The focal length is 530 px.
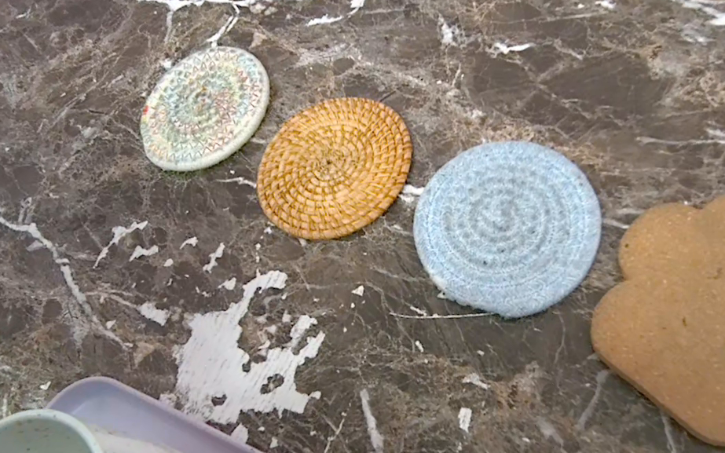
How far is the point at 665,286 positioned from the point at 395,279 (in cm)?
14.5

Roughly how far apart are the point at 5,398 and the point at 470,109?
348 mm

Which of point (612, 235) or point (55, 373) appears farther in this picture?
point (55, 373)

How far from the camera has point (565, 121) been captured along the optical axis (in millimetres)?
331

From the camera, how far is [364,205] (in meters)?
0.338

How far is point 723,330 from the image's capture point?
9.27 inches

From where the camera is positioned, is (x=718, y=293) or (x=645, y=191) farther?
(x=645, y=191)

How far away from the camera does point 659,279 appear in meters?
0.257

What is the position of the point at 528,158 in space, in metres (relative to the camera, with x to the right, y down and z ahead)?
(0.101, -0.036, 0.317)

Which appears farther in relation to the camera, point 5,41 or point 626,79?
point 5,41

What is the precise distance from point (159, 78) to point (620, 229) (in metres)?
0.372

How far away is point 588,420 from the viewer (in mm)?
239

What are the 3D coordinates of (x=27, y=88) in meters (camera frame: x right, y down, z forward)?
(-0.288, -0.107, 0.513)

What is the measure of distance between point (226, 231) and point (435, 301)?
153 millimetres

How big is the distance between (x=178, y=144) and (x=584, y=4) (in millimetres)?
300

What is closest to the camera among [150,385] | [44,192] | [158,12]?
[150,385]

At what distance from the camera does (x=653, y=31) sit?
34.5cm

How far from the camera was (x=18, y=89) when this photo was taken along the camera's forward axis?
515 millimetres

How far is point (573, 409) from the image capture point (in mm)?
244

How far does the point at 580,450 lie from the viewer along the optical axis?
0.233 metres

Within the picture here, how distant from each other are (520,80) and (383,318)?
0.578ft

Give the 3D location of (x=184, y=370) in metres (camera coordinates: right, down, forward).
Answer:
(-0.106, 0.083, 0.322)

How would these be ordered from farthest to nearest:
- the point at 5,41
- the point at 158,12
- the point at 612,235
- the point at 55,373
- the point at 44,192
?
the point at 5,41 > the point at 158,12 > the point at 44,192 > the point at 55,373 > the point at 612,235
